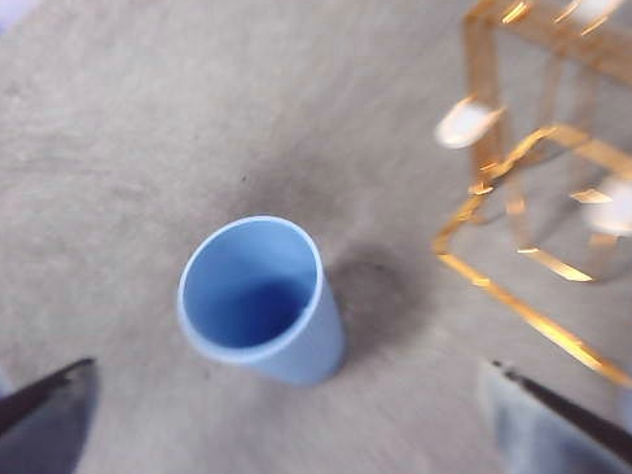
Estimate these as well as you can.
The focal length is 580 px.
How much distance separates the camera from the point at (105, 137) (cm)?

Looks like 52.9cm.

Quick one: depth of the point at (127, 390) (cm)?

Its depth is about 40.9cm.

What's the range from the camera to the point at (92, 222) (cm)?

48.8cm, roughly.

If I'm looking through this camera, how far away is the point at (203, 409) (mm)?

That's 386mm.

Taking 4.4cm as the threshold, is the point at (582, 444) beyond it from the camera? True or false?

True.

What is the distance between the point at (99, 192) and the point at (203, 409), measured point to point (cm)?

Looks like 22.3cm.

